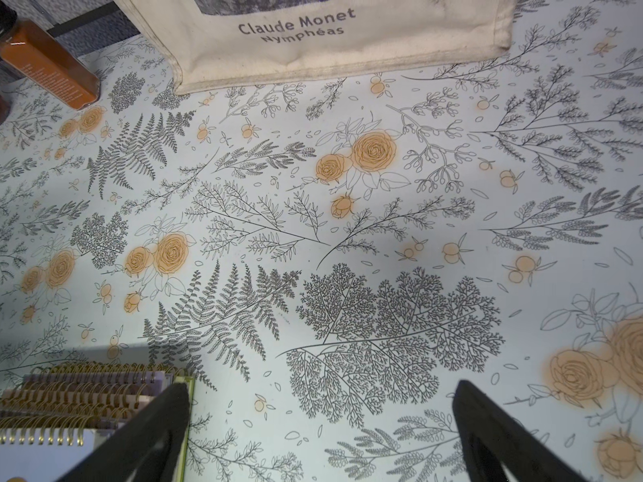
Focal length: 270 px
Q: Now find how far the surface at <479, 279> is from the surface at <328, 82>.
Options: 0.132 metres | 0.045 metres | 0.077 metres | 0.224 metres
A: 0.224 metres
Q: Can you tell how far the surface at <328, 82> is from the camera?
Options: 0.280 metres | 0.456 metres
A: 0.280 metres
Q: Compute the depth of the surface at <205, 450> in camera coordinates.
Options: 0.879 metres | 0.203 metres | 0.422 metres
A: 0.203 metres
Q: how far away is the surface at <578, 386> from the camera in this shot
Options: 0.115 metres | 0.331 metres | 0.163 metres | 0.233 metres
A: 0.163 metres
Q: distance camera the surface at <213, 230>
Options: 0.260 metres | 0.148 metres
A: 0.260 metres
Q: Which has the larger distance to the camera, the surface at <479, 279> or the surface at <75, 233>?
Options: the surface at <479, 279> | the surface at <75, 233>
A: the surface at <75, 233>
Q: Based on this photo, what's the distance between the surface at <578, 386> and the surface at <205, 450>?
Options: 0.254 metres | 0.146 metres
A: 0.254 metres
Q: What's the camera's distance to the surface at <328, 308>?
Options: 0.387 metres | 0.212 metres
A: 0.212 metres
